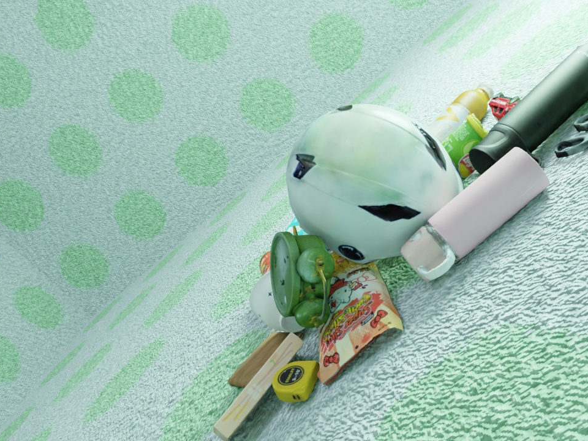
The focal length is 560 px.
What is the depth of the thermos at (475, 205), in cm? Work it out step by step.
Edge pixels: (412, 267), (537, 161)
Actual span across the view ~ 20.4 cm
Span in the image = sqrt((537 - 412)**2 + (267 - 161)**2) = 164 px
Distance = focal length * actual span / span in the image = 560 * 20.4 / 164 = 69.7 cm
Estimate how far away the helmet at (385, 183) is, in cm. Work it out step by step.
Edge pixels: (414, 121), (307, 232)
Actual span across the view ~ 21.6 cm
Span in the image = sqrt((414 - 307)**2 + (232 - 121)**2) = 154 px
Distance = focal length * actual span / span in the image = 560 * 21.6 / 154 = 78.5 cm
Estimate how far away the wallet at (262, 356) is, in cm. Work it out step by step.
Edge pixels: (280, 332), (233, 386)
Actual span across the view ~ 11.2 cm
Span in the image = sqrt((280 - 233)**2 + (386 - 332)**2) = 72 px
Distance = focal length * actual span / span in the image = 560 * 11.2 / 72 = 87.1 cm
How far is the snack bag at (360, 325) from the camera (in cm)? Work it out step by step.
Edge pixels: (347, 259), (326, 384)
Actual span across the view ~ 17.4 cm
Span in the image = sqrt((347 - 326)**2 + (384 - 259)**2) = 127 px
Distance = focal length * actual span / span in the image = 560 * 17.4 / 127 = 76.7 cm
